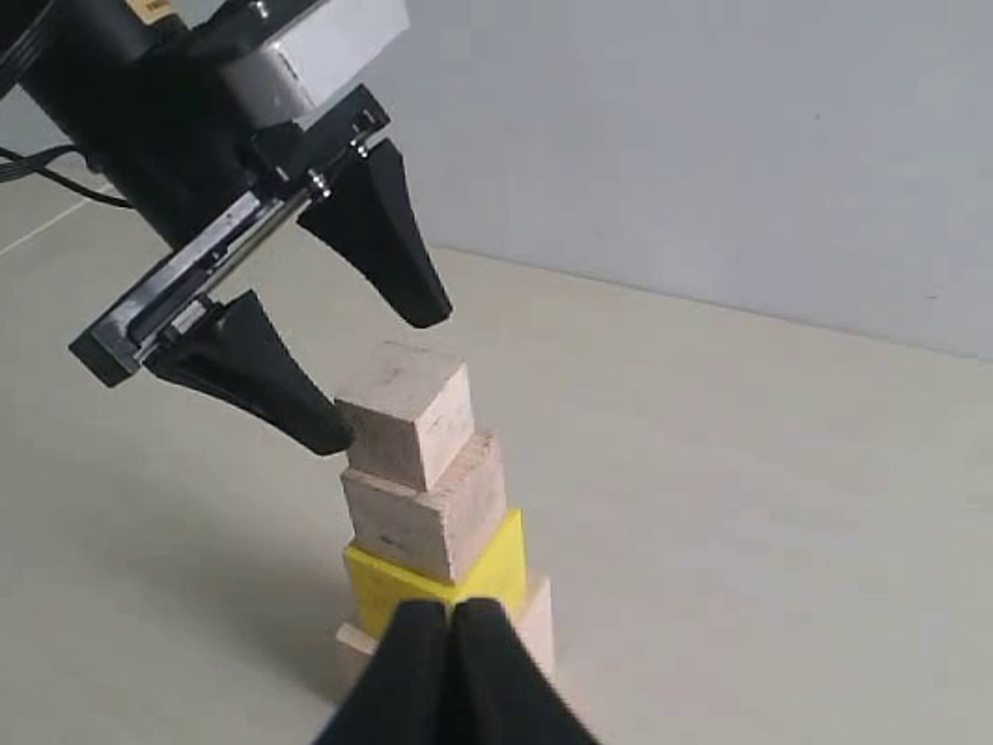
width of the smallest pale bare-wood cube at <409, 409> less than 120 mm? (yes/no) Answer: yes
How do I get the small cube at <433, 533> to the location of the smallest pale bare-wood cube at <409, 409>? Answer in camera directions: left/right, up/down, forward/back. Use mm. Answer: 9 left, then 50 up, then 25 back
